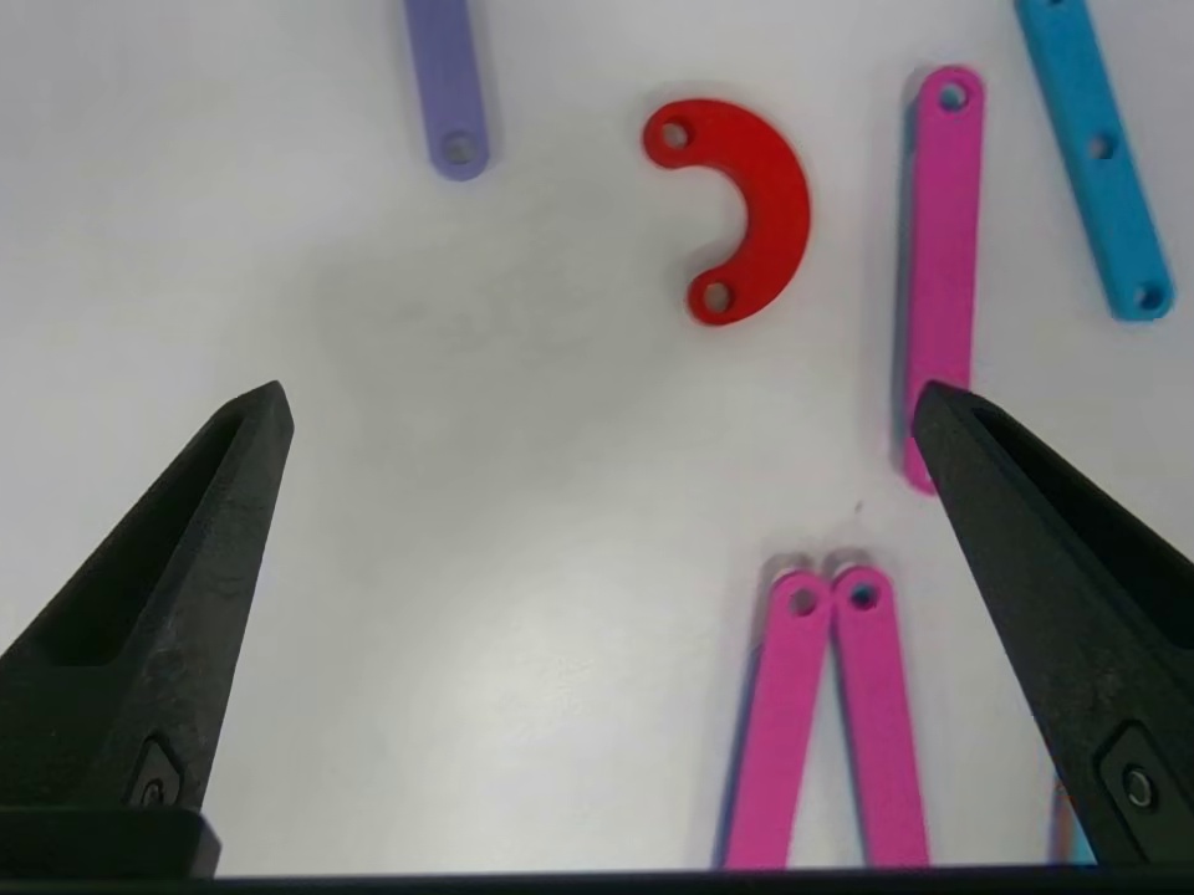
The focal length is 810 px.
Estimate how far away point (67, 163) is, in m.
0.232
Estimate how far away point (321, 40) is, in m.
0.236
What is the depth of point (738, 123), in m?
0.242
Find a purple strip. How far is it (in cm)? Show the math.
Pixel: (447, 87)
Endpoints: (418, 93), (480, 82)
Span in pixels = √((480 - 418)² + (93 - 82)²) = 63 px
Real span ≈ 1.8 cm
Depth = focal length · real span / span in pixels = 810 · 1.8 / 63 = 23.1 cm
